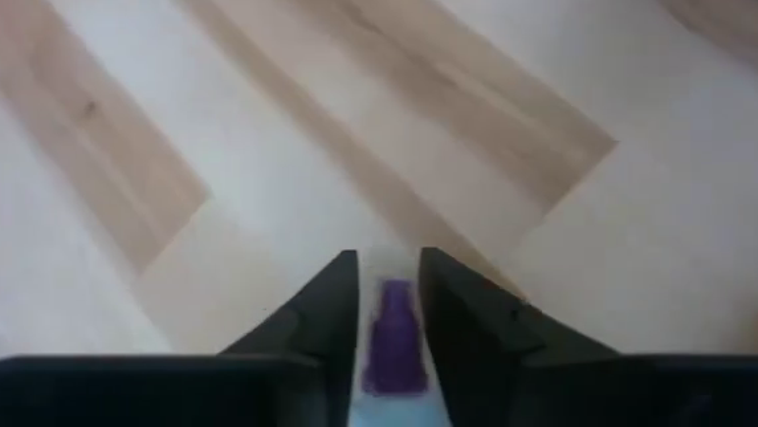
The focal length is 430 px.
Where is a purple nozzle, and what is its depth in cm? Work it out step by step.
Pixel: (394, 375)
Edge pixels: (395, 280), (395, 394)
Size in pixels = 394 - 280 = 114 px
Real size ≈ 2.8 cm
Depth = focal length * real size / size in pixels = 430 * 2.8 / 114 = 10.6 cm
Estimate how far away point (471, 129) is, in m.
0.12
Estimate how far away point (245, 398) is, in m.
0.04
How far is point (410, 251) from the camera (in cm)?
11.7
